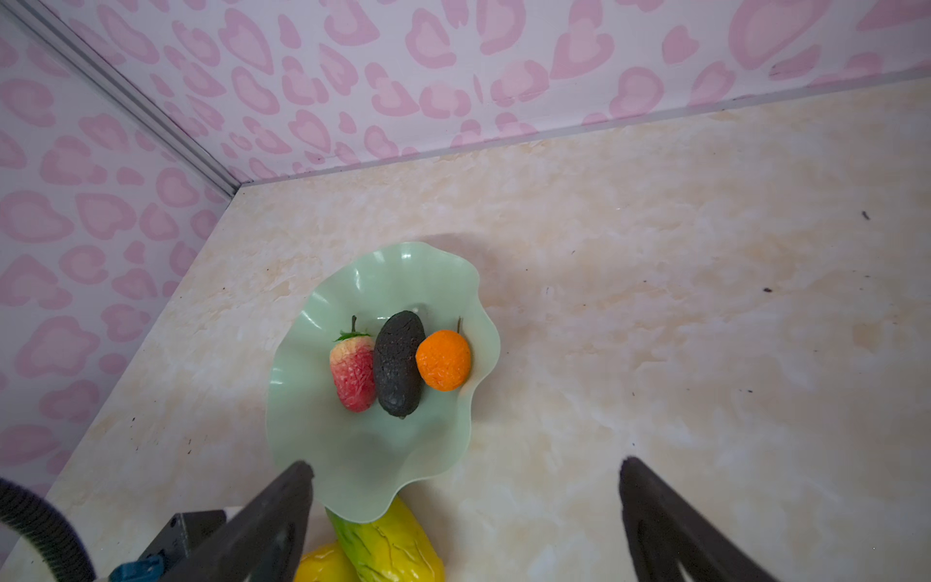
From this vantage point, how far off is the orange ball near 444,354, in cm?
27.8 cm
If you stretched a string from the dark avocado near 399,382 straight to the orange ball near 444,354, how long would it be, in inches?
1.9 in
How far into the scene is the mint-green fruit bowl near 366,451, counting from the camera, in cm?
29.5 cm
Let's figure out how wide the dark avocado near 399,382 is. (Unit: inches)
1.6 in
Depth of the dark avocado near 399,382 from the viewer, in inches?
11.3 in
